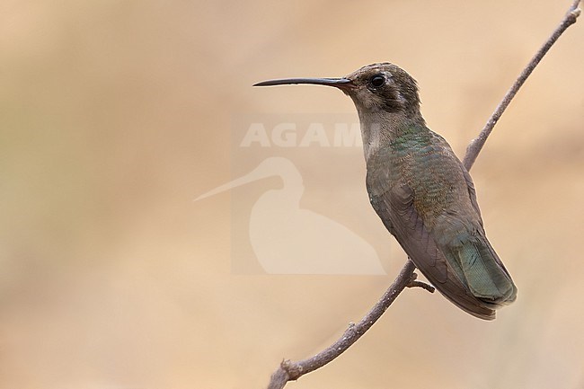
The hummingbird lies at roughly twenty-five centimetres from the camera.
